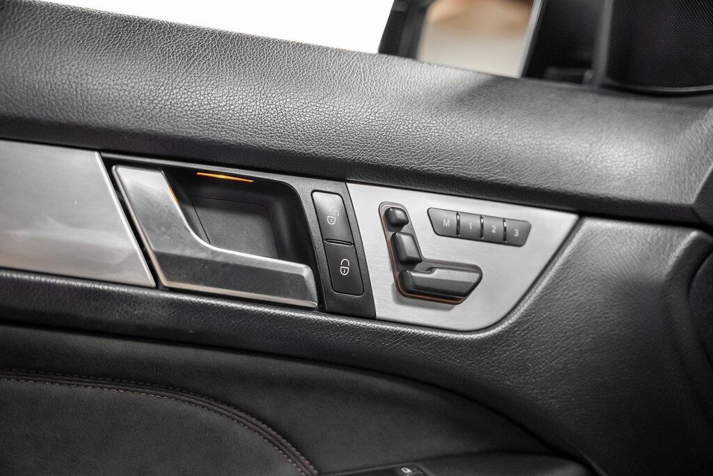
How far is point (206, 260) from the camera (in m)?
0.458
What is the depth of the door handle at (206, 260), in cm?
47.1
